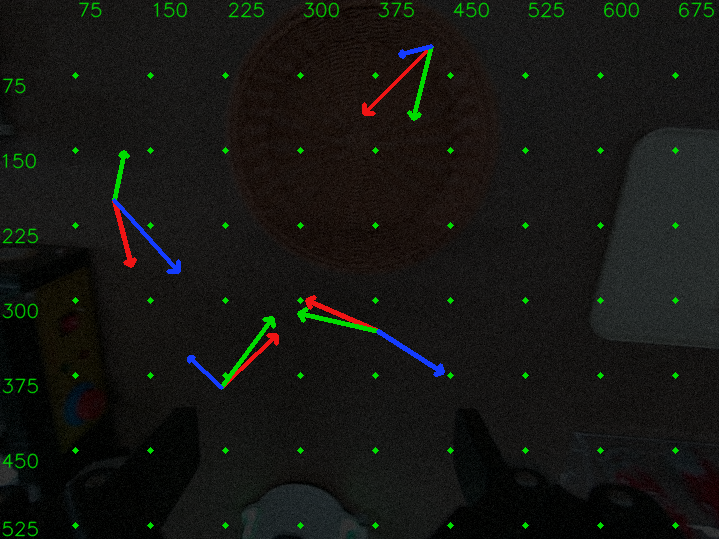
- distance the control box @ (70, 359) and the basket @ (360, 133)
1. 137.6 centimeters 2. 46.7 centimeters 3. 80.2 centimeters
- 2
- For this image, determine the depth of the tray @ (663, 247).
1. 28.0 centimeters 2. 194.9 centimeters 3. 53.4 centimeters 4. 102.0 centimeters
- 3
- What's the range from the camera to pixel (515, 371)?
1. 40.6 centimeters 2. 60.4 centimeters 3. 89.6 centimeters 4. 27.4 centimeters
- 2
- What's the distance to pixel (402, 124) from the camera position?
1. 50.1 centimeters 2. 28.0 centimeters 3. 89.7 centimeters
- 1
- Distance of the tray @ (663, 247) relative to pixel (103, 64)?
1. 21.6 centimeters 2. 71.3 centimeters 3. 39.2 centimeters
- 2
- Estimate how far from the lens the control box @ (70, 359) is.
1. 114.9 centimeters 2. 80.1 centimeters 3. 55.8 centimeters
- 3
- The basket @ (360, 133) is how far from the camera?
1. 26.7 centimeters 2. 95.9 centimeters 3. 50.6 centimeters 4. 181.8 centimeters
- 3
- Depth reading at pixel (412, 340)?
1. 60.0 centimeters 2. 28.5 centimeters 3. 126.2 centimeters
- 1
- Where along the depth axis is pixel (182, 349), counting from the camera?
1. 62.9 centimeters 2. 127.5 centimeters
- 1
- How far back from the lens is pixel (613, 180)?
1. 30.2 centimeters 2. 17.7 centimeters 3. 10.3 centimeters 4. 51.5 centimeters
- 4
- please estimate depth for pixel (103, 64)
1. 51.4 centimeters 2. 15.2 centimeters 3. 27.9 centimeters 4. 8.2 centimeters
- 1
